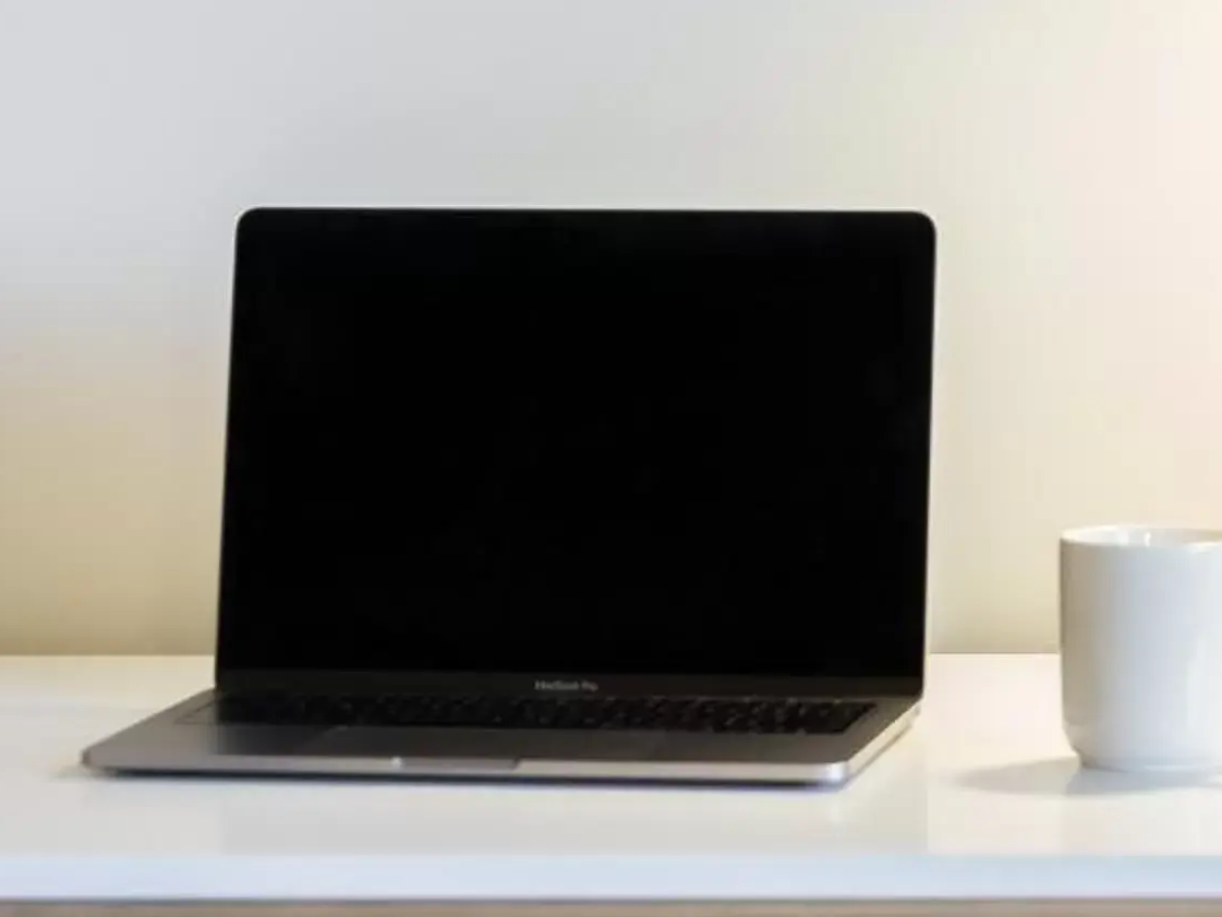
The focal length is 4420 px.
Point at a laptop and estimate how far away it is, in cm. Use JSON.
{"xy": [564, 502], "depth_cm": 192.4}
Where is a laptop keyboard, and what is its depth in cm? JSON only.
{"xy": [551, 714], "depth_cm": 183.2}
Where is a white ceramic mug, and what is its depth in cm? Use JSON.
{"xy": [1168, 646], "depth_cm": 173.5}
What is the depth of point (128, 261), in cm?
210.1
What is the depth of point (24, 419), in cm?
210.1
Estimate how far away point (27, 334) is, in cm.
210.2
